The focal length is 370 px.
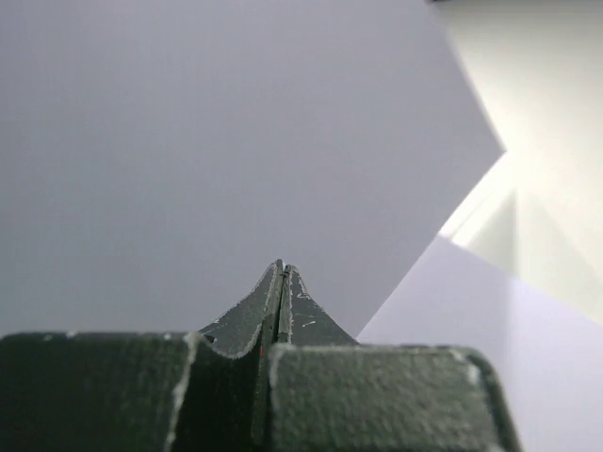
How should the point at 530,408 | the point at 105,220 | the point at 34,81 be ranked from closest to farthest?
the point at 34,81 < the point at 105,220 < the point at 530,408

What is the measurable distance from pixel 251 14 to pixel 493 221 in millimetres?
871

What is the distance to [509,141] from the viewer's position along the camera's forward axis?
120.0 centimetres

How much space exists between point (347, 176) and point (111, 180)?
515 mm

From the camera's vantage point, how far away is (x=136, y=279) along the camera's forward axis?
30.10 inches

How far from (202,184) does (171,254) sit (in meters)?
0.17

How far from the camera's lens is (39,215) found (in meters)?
0.64

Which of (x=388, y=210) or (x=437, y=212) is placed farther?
(x=437, y=212)

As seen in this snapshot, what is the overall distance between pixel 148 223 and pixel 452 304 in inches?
31.87

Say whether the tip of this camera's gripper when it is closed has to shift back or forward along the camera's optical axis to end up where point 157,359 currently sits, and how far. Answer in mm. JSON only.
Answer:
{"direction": "back", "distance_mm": 117}

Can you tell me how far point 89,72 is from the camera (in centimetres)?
59.1

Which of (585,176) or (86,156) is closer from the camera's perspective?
(86,156)

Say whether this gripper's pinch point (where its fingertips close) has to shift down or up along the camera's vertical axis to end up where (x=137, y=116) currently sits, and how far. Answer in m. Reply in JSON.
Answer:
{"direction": "up", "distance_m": 0.216}

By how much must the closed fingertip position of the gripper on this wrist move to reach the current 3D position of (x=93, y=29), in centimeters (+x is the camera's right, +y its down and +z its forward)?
(-31.8, -33.0, 42.3)

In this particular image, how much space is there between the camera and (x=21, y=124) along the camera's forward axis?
57.9cm

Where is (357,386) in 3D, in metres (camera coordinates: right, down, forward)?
(0.005, 0.013, 0.031)

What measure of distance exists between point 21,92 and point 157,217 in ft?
0.97

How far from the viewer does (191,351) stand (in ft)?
0.12

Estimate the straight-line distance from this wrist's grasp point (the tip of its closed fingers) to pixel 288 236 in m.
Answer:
0.74

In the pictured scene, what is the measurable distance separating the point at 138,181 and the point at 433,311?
83.2 centimetres

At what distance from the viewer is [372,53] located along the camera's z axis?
0.80 meters

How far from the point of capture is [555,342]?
82.7 centimetres

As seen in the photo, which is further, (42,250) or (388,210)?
(388,210)

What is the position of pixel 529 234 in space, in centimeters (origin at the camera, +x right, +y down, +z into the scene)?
(63.7, 1.8, 101.3)

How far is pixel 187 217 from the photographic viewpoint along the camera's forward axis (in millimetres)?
762

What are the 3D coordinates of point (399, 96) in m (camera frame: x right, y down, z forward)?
(0.238, -0.315, 0.876)

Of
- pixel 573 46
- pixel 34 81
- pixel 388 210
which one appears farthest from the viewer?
pixel 573 46
